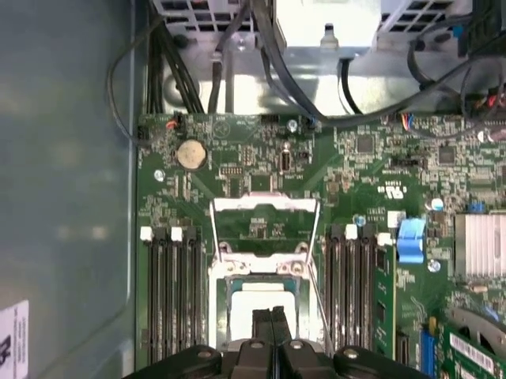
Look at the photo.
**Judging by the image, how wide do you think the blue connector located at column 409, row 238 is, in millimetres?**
Roughly 18 millimetres.

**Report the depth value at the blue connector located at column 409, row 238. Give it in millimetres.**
About 216 millimetres.

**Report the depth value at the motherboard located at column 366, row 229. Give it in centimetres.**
Around 20.3 centimetres.

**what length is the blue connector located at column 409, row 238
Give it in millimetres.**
Approximately 30 millimetres.

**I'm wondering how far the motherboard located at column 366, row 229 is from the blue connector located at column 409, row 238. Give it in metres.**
I'd say 0.038 metres.

